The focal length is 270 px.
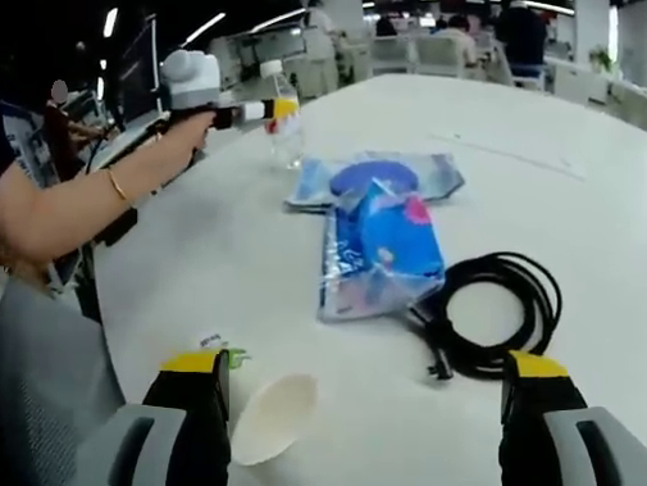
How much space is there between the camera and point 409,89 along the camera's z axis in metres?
0.70

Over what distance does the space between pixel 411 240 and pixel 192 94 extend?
0.29 m

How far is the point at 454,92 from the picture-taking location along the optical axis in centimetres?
61.3

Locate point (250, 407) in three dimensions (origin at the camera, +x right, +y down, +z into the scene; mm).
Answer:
(-39, 82, 116)

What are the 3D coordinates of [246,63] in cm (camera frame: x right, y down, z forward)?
(-164.3, -348.6, 435.1)

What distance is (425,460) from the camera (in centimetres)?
11.9

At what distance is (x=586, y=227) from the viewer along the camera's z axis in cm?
20.0

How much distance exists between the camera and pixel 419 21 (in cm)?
230.2

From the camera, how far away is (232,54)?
4.19 meters

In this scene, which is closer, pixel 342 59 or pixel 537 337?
pixel 537 337

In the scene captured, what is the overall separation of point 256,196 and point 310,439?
324 millimetres

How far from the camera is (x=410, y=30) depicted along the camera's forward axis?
94.05 inches

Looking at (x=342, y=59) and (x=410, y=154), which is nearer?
(x=410, y=154)

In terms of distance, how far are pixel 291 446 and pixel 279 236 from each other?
22.0 centimetres

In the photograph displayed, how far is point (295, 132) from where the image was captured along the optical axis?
394 mm

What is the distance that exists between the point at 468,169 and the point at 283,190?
0.26 m

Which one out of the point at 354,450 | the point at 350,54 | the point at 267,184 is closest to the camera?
the point at 354,450

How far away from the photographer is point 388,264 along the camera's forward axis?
0.722 ft

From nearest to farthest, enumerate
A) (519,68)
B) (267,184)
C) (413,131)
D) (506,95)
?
(267,184)
(413,131)
(506,95)
(519,68)

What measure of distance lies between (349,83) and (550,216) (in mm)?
3692

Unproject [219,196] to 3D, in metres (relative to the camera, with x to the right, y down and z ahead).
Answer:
(-0.174, -0.074, 0.423)

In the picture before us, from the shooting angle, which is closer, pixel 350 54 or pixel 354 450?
pixel 354 450

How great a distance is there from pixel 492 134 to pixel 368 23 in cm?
519.5
